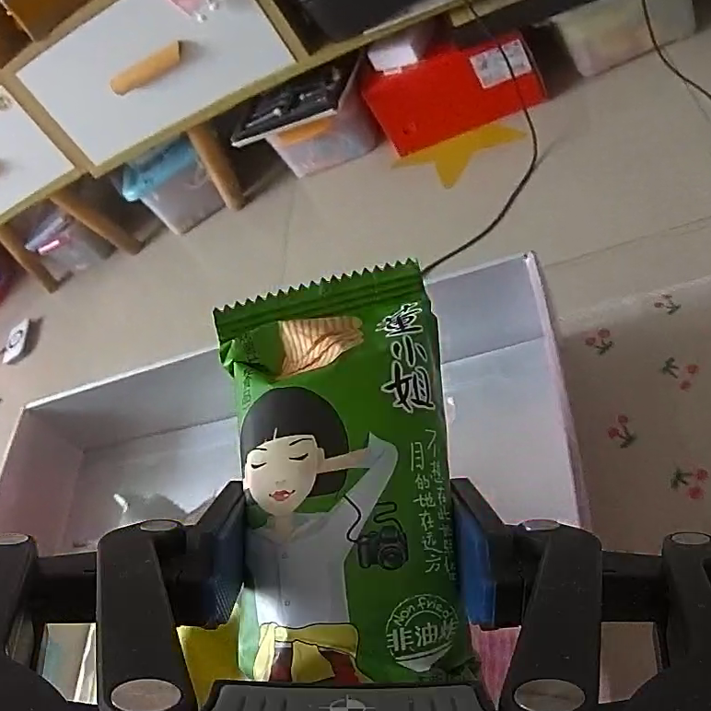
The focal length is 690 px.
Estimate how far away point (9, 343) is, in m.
1.161
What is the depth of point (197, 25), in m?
0.789
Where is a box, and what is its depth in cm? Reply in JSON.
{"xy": [458, 91], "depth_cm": 84.8}
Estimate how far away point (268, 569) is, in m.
0.116
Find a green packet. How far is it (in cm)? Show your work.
Location: (335, 365)
Endpoints: (246, 491), (447, 469)
Size in the image = √((447 − 246)² + (491 − 469)²) = 202 px
Actual size ≈ 3.7 cm
Depth = focal length × actual size ÷ size in the image = 690 × 3.7 ÷ 202 = 12.6 cm
